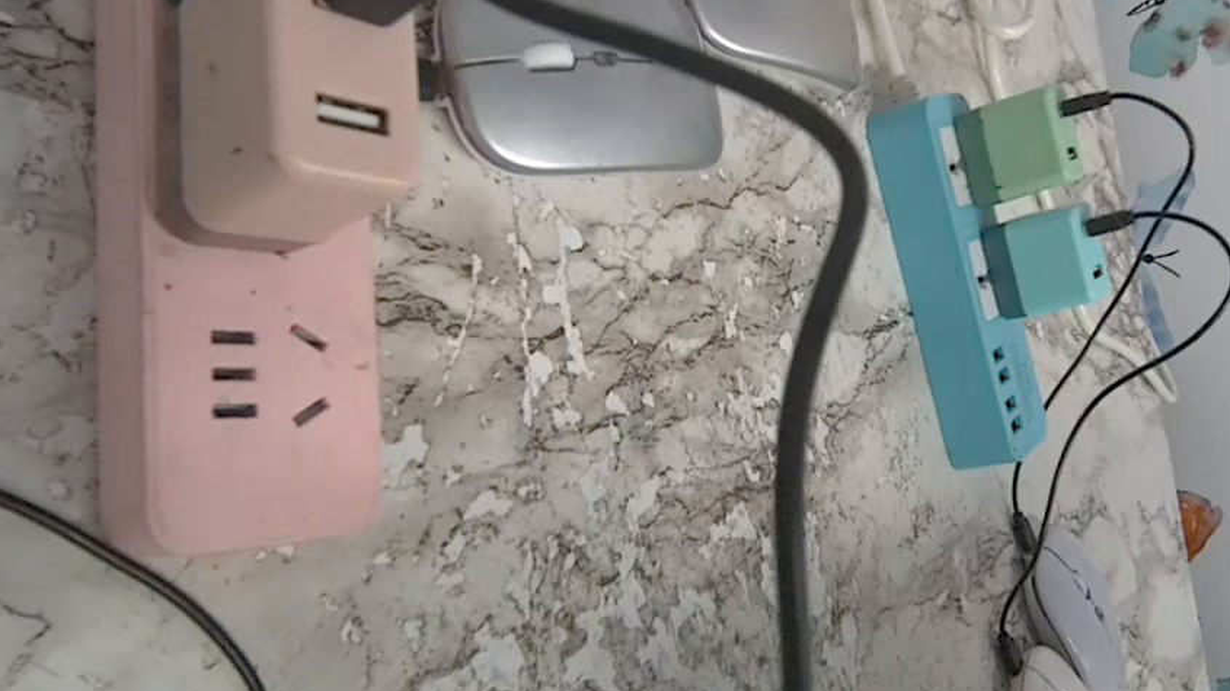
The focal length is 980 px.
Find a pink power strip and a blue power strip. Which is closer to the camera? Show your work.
Pink power strip: pixel (236, 336), depth: about 18.2 cm
Blue power strip: pixel (973, 348), depth: about 43.9 cm
Depths: 18.2 < 43.9
Answer: pink power strip
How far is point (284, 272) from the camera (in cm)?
19.2
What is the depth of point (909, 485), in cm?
42.3
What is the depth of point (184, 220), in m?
0.177
